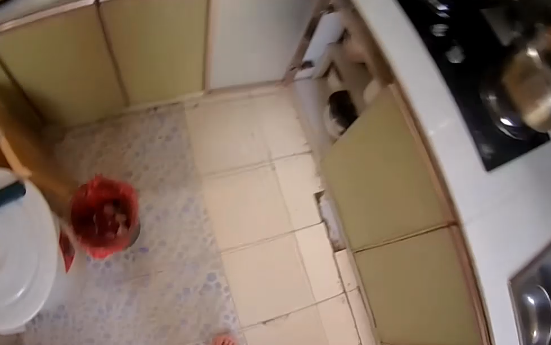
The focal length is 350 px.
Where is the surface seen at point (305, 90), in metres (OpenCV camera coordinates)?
(0.136, -0.368, 1.521)

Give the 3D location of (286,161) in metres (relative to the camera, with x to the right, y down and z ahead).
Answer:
(0.047, -0.044, 1.417)

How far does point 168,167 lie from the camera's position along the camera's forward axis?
1339 millimetres

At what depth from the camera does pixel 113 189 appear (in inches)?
39.49

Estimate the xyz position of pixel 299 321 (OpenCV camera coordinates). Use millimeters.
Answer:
(100, 581, 1260)

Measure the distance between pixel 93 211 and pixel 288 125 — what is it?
0.876 meters

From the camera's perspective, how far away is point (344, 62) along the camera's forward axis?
1.239 meters

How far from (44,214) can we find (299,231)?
0.941 metres

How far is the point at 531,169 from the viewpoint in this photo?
0.772 m

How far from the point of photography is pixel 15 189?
29.34 inches

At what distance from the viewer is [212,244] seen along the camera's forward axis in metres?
1.263

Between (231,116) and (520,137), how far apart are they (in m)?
1.102

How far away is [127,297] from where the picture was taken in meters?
1.127

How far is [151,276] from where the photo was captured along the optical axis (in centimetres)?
117.4

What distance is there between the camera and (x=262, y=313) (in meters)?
1.257
